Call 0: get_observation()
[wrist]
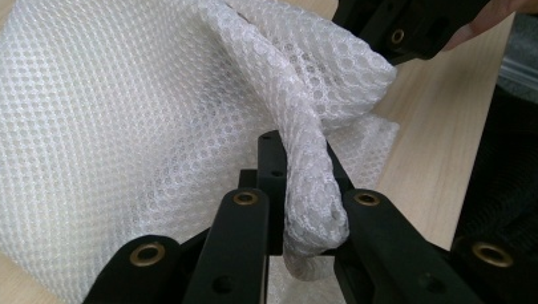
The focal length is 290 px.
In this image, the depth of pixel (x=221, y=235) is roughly 6 cm.
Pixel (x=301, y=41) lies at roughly 10 cm from the camera.
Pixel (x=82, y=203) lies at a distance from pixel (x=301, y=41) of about 12 cm.
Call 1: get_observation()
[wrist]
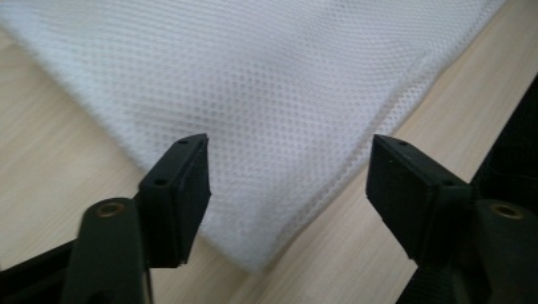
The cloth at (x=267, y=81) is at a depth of 18 cm.
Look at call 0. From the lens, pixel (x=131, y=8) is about 12 cm away.
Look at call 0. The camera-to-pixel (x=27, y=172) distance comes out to 13 cm.
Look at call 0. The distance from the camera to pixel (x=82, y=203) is 13 cm.
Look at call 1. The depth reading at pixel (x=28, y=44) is 17 cm.
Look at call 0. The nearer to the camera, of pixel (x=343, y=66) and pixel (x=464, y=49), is pixel (x=343, y=66).
